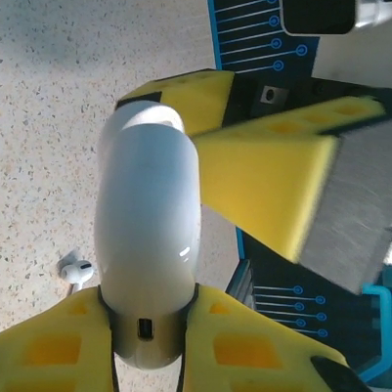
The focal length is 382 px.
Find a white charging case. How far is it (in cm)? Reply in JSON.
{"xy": [149, 202], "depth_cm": 6.8}
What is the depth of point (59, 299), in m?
0.257
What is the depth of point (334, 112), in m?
0.114
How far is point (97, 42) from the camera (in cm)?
31.6
